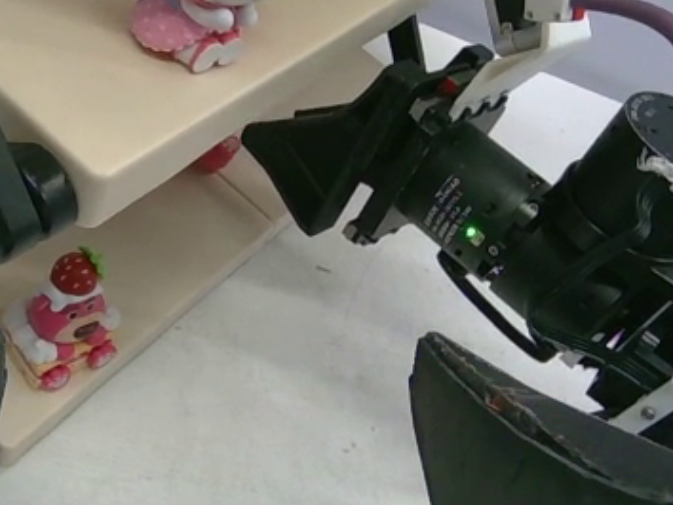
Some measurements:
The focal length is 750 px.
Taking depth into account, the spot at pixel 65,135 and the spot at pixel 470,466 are 13.4 cm apart.
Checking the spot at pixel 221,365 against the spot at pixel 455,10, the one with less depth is the spot at pixel 221,365.
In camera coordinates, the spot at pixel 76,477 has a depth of 36.6 cm.
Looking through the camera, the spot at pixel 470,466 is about 11.6 cm away.
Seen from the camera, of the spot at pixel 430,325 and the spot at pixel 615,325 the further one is the spot at pixel 430,325.
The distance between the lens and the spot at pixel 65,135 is 19.1 cm.
